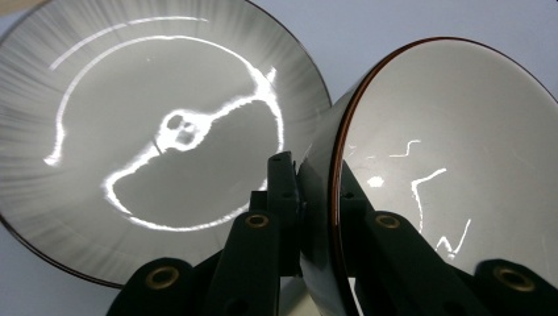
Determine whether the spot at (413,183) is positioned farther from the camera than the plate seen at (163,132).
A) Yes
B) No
B
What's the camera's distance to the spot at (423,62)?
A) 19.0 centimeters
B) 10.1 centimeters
B
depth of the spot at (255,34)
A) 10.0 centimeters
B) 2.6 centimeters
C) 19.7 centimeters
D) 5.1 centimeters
C
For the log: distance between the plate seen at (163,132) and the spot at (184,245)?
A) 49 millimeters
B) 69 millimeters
B
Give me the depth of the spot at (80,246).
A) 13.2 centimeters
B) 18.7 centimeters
A
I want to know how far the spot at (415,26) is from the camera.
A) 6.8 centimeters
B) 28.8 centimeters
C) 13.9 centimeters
B
